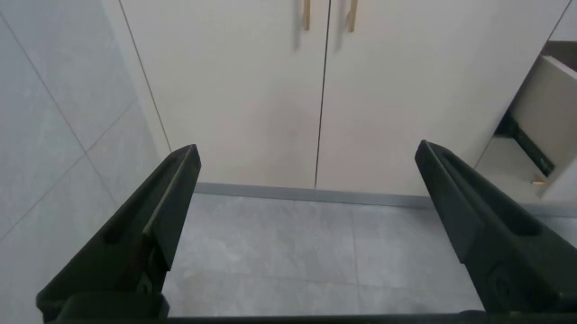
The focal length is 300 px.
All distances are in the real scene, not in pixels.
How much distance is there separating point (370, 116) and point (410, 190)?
12.02 inches

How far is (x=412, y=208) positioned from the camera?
0.98 m

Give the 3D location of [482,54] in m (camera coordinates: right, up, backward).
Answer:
(0.386, 0.217, -0.571)

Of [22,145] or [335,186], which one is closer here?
[22,145]

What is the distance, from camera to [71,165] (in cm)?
50.4

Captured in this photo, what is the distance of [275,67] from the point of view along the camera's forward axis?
0.63 m

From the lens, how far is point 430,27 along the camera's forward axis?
54.7cm

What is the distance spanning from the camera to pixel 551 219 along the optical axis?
924mm

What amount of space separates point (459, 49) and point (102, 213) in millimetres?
790

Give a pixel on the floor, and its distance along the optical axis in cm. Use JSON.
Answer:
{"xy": [297, 261], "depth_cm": 84.4}

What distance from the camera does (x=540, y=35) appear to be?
0.54 m

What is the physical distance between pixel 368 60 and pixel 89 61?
0.54m

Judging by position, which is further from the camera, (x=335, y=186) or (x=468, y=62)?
(x=335, y=186)

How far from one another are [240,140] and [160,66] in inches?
10.25

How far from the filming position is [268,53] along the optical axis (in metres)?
0.61

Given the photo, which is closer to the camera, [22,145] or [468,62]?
[22,145]

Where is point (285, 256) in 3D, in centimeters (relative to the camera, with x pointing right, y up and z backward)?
(-0.7, -27.3, -85.5)

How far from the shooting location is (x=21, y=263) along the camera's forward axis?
0.42 metres
